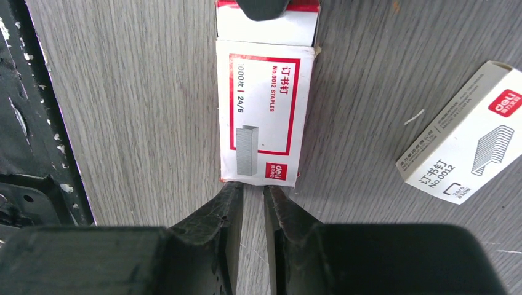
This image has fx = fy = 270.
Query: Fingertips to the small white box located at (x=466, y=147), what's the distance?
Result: around 99 millimetres
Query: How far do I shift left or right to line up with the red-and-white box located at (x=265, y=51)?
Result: right: 6 millimetres
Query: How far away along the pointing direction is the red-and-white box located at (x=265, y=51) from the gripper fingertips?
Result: around 6 millimetres
